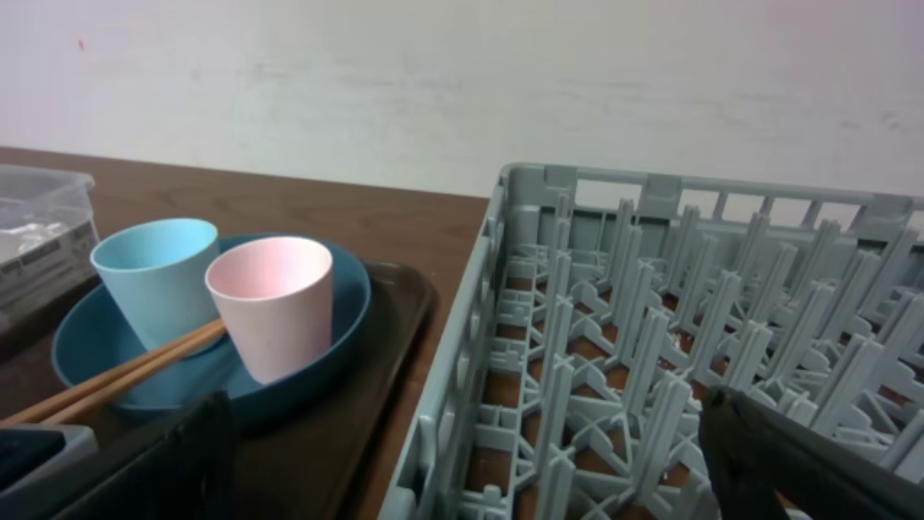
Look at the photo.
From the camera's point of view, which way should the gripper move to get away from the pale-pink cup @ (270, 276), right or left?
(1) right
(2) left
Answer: 1
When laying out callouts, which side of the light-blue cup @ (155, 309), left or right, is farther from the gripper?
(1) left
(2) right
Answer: 1
